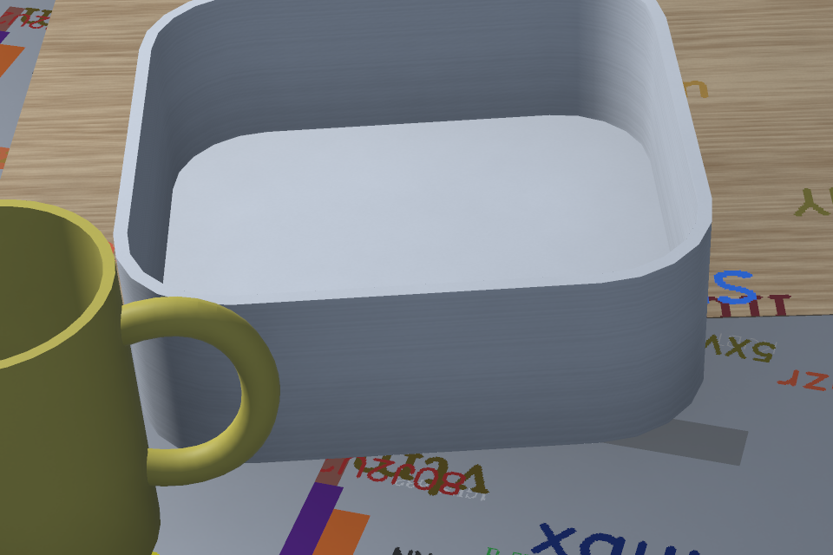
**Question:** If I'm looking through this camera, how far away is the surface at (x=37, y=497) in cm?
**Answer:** 49.2 centimeters

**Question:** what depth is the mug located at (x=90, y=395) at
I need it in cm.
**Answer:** 48.7 centimeters

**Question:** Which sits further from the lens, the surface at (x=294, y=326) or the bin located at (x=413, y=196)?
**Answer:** the bin located at (x=413, y=196)

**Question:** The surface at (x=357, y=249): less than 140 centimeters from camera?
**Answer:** yep

